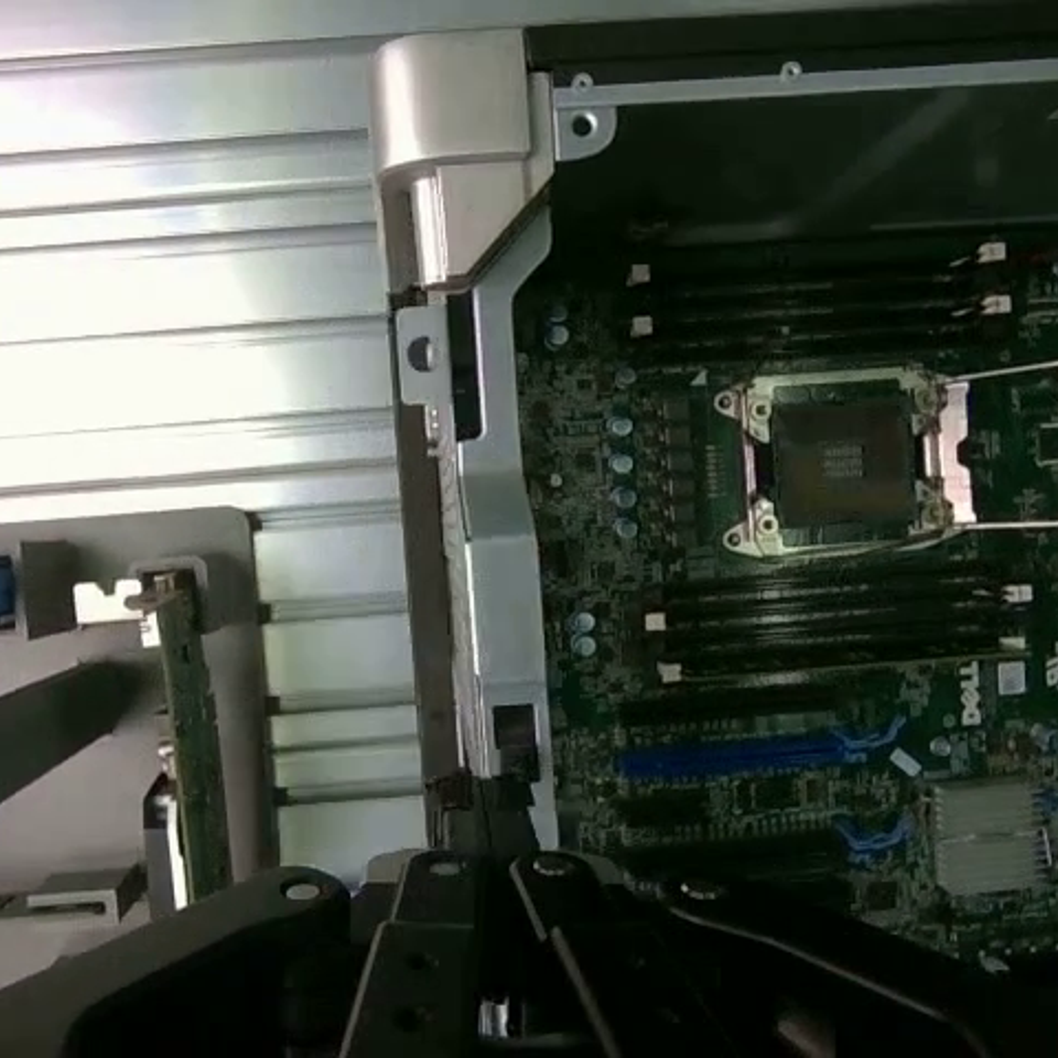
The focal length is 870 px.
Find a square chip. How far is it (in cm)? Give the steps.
Position in the image: (843, 452)
Endpoints: (774, 466), (913, 458)
Size in the image = sqrt((913 - 774)^2 + (466 - 458)^2) = 139 px
True size ≈ 5.8 cm
Distance = focal length * true size / size in the image = 870 * 5.8 / 139 = 36.3 cm
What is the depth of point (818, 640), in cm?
35.6
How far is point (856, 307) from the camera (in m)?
0.354
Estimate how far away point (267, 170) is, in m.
0.366
